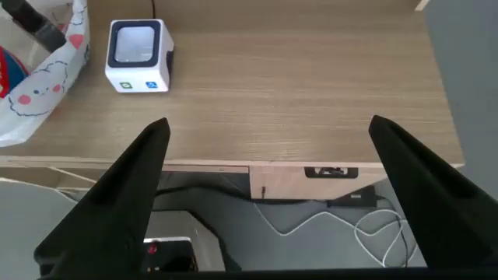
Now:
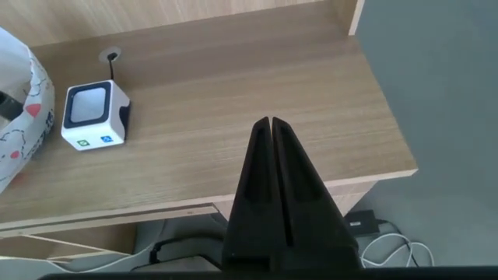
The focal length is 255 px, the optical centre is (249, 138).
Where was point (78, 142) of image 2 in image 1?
[121, 84]
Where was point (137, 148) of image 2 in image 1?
[180, 98]
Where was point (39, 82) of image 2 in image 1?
[82, 10]
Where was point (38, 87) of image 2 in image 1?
[81, 15]
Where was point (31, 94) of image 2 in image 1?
[73, 22]
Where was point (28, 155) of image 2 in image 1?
[67, 90]
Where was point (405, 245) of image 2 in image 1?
[397, 221]
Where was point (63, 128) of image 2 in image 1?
[107, 67]
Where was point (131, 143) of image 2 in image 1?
[175, 93]
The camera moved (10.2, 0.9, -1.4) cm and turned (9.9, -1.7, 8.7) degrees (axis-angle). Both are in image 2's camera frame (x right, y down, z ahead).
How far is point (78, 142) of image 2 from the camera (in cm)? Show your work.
In image 1: (121, 84)
Lens distortion: small
Without the rotation = (121, 84) rotated by (-9.9, 1.7, -8.7) degrees = (129, 148)
Shift in x = 129 - 78 = 51 px
Pixels from centre = 129 - 249 = -120 px
Depth = (focal length · move right - pixels from centre · move ahead) / shift = (255 · 10.2 - (-120) · (-1.4)) / 51 = (2601 - 168) / 51 = 2433 / 51 = 47.7 cm
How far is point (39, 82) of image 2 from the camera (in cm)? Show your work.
In image 1: (82, 10)
Lens distortion: small
Without the rotation = (82, 10) rotated by (-9.9, 1.7, -8.7) degrees = (89, 86)
Shift in x = 89 - 39 = 50 px
Pixels from centre = 89 - 249 = -160 px
Depth = (focal length · move right - pixels from centre · move ahead) / shift = (255 · 10.2 - (-160) · (-1.4)) / 50 = (2601 - 224) / 50 = 2377 / 50 = 47.5 cm
